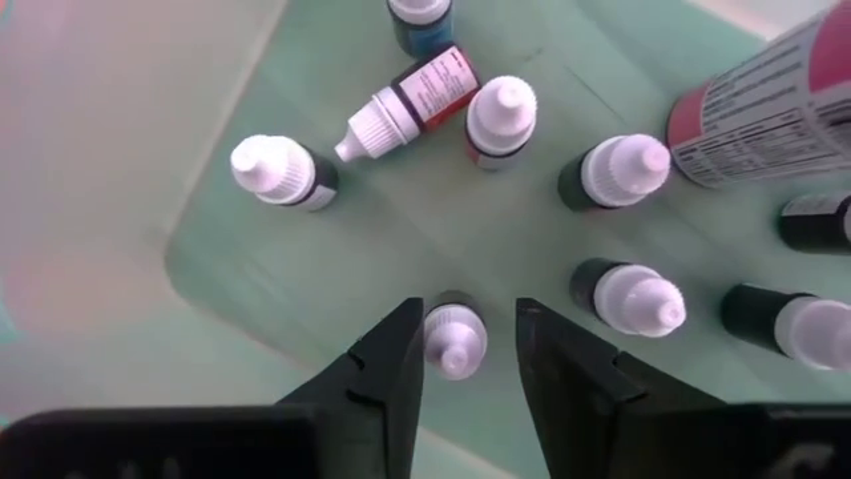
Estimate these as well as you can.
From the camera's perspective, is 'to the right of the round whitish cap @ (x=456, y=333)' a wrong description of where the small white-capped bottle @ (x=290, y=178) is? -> Yes
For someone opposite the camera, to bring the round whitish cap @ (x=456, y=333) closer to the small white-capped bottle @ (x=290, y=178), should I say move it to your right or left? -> Right
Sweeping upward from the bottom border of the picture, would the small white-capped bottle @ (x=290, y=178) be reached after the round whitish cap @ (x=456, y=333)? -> Yes
